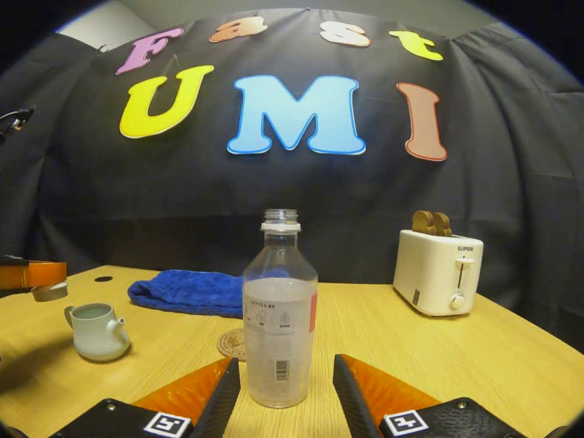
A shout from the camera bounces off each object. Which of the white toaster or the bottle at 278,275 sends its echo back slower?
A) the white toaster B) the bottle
A) the white toaster
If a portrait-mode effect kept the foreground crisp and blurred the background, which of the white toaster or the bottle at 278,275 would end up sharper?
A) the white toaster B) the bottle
B) the bottle
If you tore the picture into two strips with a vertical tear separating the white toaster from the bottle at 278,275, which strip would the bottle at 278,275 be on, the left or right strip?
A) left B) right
A) left
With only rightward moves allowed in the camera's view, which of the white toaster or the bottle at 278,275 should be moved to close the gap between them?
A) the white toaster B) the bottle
B) the bottle
